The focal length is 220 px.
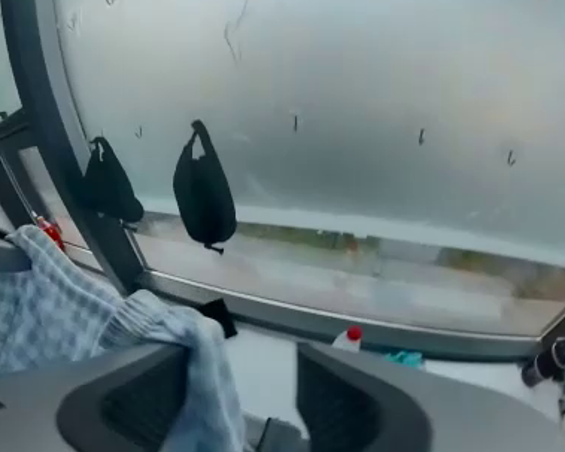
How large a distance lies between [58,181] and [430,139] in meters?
0.878

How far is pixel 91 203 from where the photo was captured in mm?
508

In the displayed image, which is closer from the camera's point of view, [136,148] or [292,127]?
[292,127]

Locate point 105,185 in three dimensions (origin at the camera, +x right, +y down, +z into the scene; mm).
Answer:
(-483, -118, 500)

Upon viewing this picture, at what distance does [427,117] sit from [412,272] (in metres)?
0.463

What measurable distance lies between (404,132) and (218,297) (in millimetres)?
692

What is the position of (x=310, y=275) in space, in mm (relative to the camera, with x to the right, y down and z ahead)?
(96, 162, 744)

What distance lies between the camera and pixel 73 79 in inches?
14.48

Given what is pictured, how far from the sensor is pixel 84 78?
366 millimetres

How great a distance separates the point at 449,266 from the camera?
587 mm

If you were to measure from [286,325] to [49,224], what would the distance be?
126.6cm

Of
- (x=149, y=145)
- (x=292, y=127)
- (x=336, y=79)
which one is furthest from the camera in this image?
(x=149, y=145)

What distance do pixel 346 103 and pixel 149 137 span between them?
41.7 centimetres

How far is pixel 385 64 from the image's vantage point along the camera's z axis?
0.994ft

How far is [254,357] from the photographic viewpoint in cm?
61.6

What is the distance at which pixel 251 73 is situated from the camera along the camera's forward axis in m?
0.344

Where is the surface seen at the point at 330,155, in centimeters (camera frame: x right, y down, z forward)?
(8.9, -12.8, 40.8)

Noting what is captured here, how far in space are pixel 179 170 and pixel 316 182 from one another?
28.0 centimetres

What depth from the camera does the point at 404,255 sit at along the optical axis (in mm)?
609

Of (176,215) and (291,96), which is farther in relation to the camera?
(176,215)

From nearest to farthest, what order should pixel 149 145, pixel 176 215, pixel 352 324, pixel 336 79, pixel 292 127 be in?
pixel 336 79, pixel 292 127, pixel 149 145, pixel 176 215, pixel 352 324

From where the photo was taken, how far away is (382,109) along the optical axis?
34.4 centimetres

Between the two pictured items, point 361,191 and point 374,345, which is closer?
point 361,191
